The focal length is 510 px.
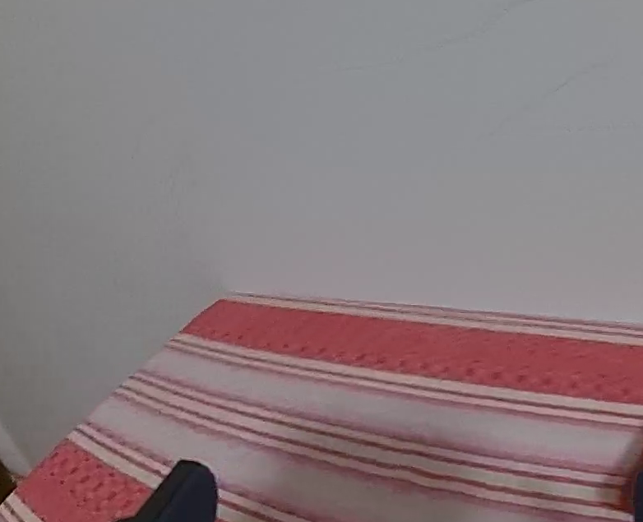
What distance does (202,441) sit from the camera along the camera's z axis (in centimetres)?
25.7

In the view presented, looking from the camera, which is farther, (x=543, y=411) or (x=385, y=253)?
(x=385, y=253)

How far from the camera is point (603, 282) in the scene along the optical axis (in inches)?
10.21

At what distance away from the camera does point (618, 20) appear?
0.636 ft

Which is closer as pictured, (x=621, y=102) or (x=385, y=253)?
(x=621, y=102)

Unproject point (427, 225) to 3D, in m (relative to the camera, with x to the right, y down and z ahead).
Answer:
(0.064, -0.022, 0.305)

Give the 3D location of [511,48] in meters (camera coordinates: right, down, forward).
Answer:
(0.091, -0.111, 0.230)

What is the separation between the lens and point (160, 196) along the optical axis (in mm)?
418

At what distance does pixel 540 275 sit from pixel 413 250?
82mm

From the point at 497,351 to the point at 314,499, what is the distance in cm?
13.5

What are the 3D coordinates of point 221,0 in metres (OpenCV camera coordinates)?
(-0.074, -0.172, 0.301)

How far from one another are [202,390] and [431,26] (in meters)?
0.247

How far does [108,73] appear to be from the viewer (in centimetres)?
38.8

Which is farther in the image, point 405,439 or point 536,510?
point 405,439

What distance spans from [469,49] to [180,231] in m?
0.280

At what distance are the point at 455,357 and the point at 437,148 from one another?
120 millimetres

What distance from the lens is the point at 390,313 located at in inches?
13.17

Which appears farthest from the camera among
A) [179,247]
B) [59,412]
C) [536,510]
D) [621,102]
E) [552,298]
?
[59,412]

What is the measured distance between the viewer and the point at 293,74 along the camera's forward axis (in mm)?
303

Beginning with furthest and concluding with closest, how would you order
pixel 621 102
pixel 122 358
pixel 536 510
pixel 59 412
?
pixel 59 412
pixel 122 358
pixel 621 102
pixel 536 510

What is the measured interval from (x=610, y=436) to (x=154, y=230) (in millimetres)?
394

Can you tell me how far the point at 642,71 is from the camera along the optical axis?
0.651 feet

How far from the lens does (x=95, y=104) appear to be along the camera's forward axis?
16.32 inches
